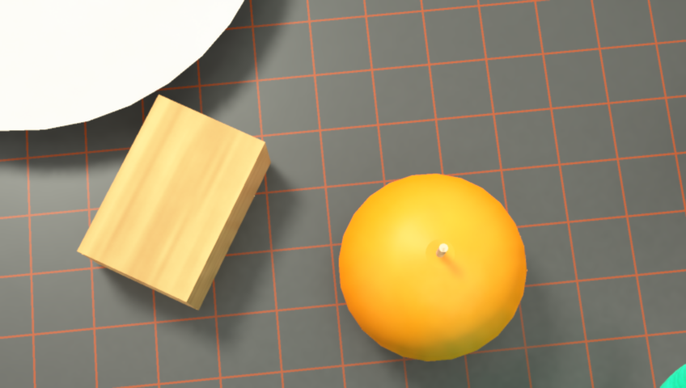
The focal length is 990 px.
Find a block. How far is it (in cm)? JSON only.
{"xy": [177, 202], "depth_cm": 32.3}
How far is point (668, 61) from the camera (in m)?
0.363
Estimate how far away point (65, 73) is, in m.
0.350
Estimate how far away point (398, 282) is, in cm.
29.2
